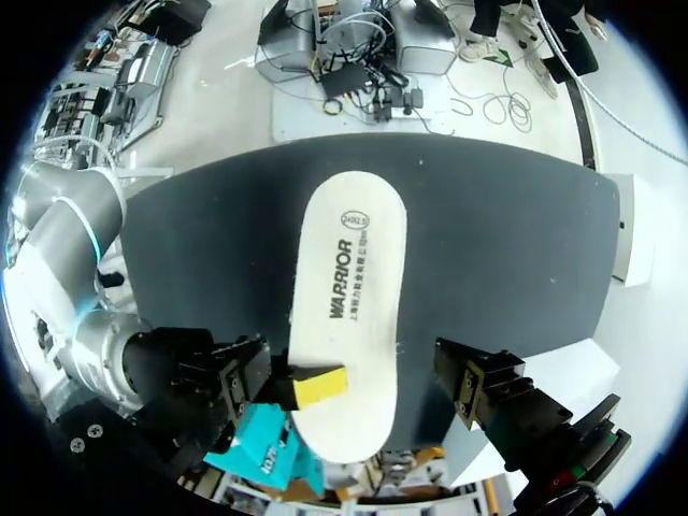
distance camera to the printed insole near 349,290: 6 in
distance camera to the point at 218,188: 11 in
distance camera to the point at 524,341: 13 in
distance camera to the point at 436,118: 30 in
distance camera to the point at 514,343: 13 in
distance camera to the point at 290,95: 30 in
